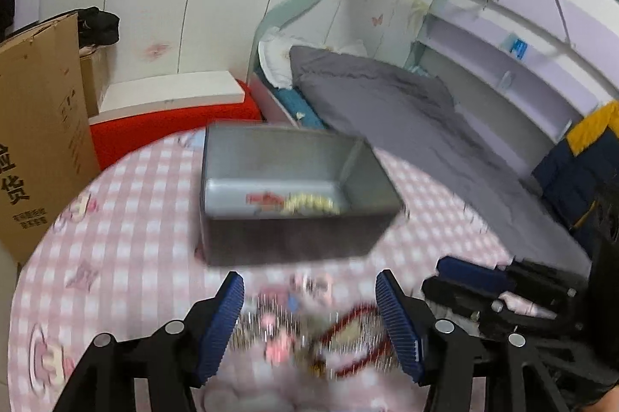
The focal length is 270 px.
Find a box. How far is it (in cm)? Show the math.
Location: (247, 161)
Edges: (301, 129), (301, 261)
Size in pixels = 261 - 129 = 132 px
Actual size ≈ 11.0 cm
Depth = focal length · actual size / size in pixels = 270 · 11.0 / 132 = 22.5 cm
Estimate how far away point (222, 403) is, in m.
0.12
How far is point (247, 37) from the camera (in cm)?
109.4
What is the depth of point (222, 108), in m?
0.99
